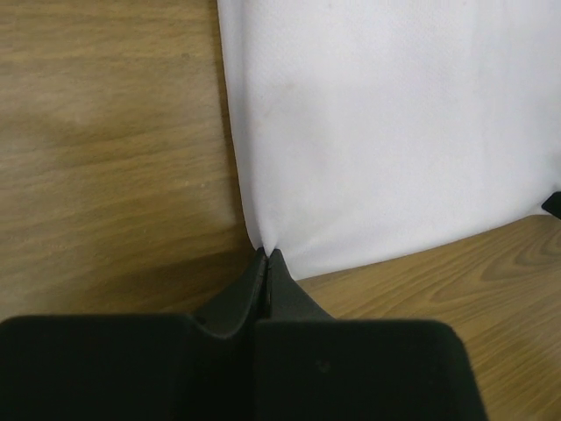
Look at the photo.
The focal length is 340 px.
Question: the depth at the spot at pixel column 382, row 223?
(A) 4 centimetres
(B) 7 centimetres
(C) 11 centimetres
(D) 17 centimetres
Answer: D

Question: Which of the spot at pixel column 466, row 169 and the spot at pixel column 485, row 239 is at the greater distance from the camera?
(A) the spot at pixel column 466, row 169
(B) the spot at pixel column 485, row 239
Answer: B

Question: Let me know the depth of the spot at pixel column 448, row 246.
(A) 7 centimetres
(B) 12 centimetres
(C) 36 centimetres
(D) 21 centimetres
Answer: D

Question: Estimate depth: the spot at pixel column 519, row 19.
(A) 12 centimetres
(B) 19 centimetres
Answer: B

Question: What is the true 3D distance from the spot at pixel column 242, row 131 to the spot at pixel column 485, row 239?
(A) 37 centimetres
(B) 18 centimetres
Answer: B

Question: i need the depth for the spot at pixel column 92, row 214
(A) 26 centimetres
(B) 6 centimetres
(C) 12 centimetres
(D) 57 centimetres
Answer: C

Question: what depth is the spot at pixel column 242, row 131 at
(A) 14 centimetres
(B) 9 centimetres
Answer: A

